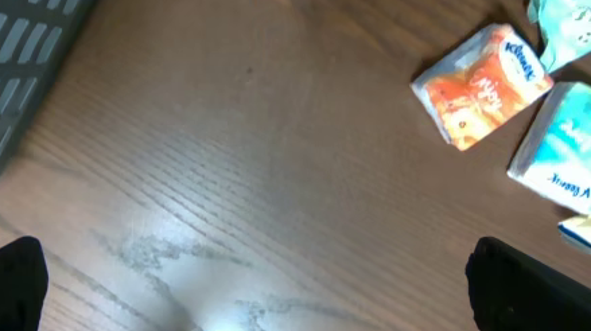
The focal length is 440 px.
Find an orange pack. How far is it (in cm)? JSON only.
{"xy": [486, 81], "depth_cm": 27.5}
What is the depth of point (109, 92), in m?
0.326
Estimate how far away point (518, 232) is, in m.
0.309
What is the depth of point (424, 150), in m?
0.312
